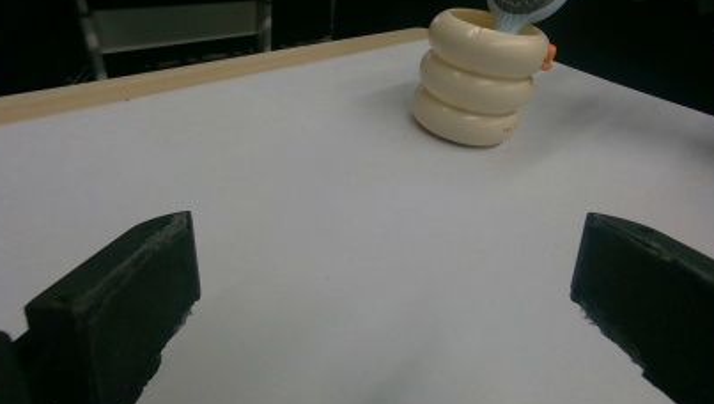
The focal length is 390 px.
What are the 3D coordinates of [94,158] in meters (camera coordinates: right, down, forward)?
(-0.182, -0.030, 0.261)

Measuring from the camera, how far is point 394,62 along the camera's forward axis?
51.5cm

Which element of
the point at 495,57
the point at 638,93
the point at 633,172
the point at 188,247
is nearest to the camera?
the point at 188,247

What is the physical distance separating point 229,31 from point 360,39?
4.569 feet

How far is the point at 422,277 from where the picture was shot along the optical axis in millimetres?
226

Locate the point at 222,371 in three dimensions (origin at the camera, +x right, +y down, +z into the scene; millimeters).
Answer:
(-58, 73, 165)

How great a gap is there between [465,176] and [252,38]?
6.355 feet

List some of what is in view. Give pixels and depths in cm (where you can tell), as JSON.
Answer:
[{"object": "light blue hairbrush", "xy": [523, 4]}, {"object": "cream ringed holder", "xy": [479, 78], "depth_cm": 31.6}]

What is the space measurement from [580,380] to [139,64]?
80.54 inches

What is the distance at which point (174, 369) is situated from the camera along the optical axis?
0.531ft

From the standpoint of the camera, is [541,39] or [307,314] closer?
[307,314]

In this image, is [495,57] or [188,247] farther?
[495,57]

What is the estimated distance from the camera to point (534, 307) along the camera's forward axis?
0.223 meters

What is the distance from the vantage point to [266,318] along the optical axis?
18.9 centimetres

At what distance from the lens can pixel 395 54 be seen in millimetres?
544

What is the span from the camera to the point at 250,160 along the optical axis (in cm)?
28.9

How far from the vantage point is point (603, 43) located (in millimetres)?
626

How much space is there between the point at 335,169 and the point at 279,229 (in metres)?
0.081
